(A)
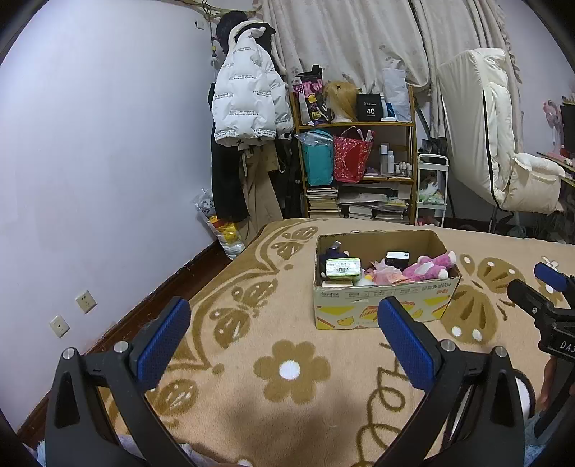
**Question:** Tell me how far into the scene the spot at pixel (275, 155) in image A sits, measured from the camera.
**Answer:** about 1276 millimetres

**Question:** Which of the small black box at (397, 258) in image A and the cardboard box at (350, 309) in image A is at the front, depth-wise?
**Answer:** the cardboard box

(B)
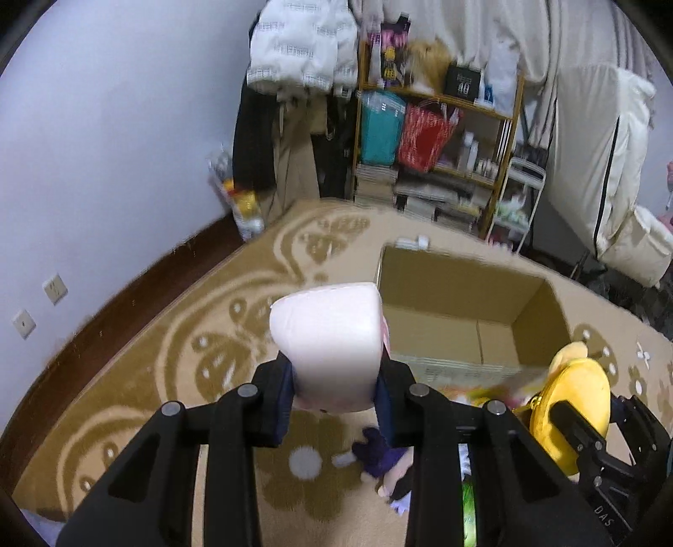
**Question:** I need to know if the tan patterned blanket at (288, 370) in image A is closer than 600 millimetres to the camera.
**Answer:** yes

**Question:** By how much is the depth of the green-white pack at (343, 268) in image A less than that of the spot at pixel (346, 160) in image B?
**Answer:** 839 millimetres

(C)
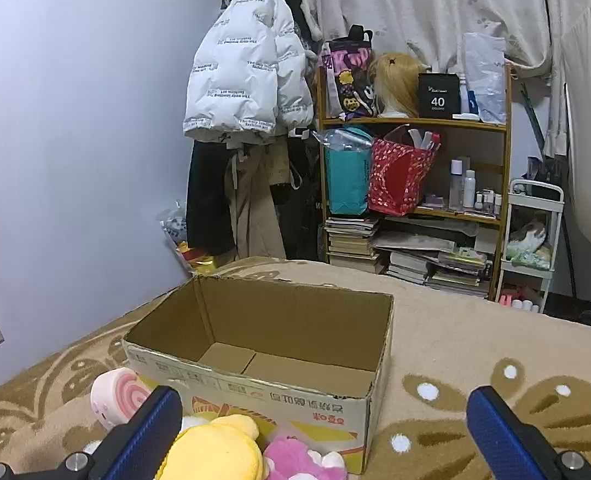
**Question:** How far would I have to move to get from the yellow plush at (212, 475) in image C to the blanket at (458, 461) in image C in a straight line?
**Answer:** about 223 millimetres

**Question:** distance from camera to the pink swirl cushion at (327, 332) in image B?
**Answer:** about 94 millimetres

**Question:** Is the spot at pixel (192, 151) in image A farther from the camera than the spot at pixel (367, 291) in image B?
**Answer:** yes

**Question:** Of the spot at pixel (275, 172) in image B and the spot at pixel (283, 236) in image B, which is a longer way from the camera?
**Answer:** the spot at pixel (275, 172) in image B

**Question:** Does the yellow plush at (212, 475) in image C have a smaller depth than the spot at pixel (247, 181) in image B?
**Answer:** yes

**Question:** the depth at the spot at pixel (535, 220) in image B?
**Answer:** about 1110 millimetres

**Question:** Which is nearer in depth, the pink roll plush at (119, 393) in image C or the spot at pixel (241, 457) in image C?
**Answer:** the spot at pixel (241, 457) in image C

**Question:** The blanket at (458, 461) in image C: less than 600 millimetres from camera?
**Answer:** yes

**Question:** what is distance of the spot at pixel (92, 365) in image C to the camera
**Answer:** about 428 millimetres

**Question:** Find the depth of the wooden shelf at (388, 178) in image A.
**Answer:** about 1137 millimetres

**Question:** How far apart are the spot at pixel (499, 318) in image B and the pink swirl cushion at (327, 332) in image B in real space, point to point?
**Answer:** about 350 millimetres

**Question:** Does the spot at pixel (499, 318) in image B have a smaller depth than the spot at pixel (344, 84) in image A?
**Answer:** yes

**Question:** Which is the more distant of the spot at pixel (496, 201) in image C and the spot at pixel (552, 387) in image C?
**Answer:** the spot at pixel (496, 201) in image C

